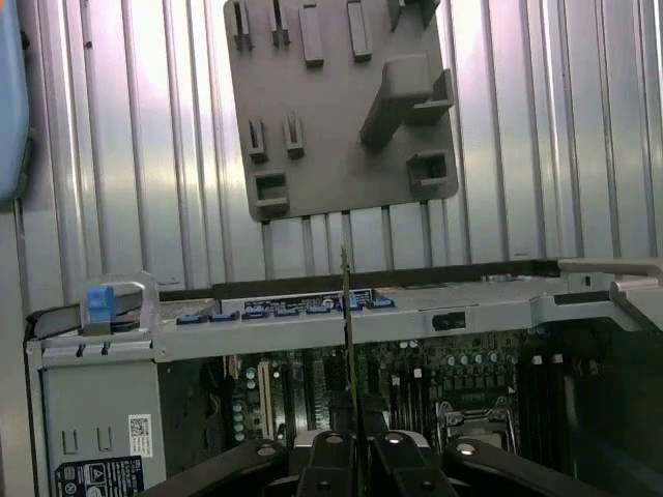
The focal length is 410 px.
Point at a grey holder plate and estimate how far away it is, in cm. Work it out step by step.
Location: (307, 88)
Edge pixels: (237, 111), (452, 85)
Apparent size = √((452 - 237)² + (111 - 85)²) = 217 px
True size ≈ 20.3 cm
Depth = focal length × true size / apparent size = 410 × 20.3 / 217 = 38.4 cm
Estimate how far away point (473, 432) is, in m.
0.39
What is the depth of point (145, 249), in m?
0.40
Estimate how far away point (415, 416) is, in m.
0.39
